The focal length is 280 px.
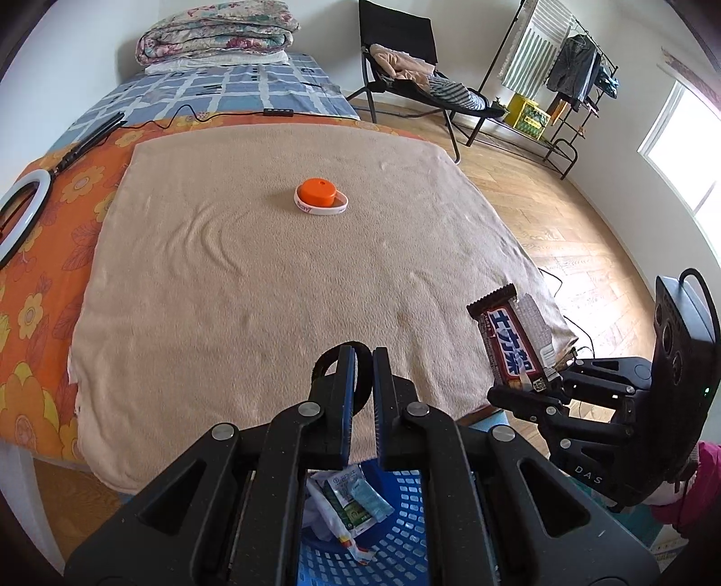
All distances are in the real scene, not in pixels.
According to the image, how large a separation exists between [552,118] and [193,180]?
2.571 metres

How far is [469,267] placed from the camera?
37.4cm

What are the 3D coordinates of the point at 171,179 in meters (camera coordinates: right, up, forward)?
(-0.272, 0.150, 0.309)

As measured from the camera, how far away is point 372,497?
359mm

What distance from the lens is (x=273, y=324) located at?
0.803 ft

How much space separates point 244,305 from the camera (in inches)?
9.67

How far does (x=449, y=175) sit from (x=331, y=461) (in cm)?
57.9

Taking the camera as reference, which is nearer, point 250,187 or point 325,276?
point 325,276

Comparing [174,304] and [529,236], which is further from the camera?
[529,236]

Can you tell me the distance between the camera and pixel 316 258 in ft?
0.994

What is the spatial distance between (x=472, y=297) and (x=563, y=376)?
195mm

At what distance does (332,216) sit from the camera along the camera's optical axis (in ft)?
1.143

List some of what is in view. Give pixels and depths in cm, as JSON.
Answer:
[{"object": "beige blanket", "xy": [253, 289], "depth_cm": 25.8}, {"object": "orange cap", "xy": [318, 190], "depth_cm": 33.7}]

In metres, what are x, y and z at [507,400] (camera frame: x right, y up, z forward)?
(0.097, -0.077, 0.155)

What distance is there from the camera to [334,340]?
0.256 meters

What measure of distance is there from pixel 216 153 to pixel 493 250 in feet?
1.568

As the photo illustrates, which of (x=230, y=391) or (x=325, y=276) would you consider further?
(x=325, y=276)

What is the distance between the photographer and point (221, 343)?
219mm
